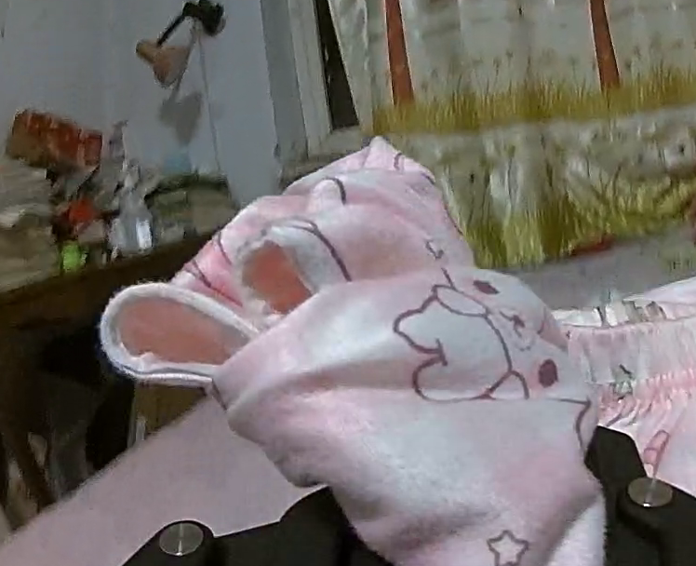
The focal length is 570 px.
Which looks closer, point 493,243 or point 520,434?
point 520,434

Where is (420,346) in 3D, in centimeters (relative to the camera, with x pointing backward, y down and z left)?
(-8.2, 0.9, -1.0)

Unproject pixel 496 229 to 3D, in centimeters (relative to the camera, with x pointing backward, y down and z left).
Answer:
(-124.4, -11.9, -33.1)

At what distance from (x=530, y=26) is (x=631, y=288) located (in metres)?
0.666

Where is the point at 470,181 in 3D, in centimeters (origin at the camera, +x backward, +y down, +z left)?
(-124.8, -22.7, -27.2)

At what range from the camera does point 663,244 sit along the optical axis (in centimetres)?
115.9

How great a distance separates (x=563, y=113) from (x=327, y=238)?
128.9 cm

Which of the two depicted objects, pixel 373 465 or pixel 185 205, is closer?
pixel 373 465

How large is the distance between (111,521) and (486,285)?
57.9 centimetres

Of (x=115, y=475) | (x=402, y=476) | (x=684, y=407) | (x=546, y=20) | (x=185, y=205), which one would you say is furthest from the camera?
(x=185, y=205)

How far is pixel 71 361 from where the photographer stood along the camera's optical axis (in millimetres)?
1391

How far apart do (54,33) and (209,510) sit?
1685mm

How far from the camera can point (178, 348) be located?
0.330 ft

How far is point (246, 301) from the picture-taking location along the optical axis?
0.100 m

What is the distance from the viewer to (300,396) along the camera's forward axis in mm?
81

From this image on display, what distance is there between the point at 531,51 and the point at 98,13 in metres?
1.498

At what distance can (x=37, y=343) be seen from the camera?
1.285 metres

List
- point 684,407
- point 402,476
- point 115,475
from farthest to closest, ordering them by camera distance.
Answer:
point 115,475 → point 684,407 → point 402,476

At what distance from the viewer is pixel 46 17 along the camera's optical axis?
154.9cm

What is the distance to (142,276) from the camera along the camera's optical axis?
4.224ft

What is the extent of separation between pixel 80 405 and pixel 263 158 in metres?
0.852

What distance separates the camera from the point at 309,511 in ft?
0.283

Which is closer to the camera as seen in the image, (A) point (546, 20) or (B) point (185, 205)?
(A) point (546, 20)
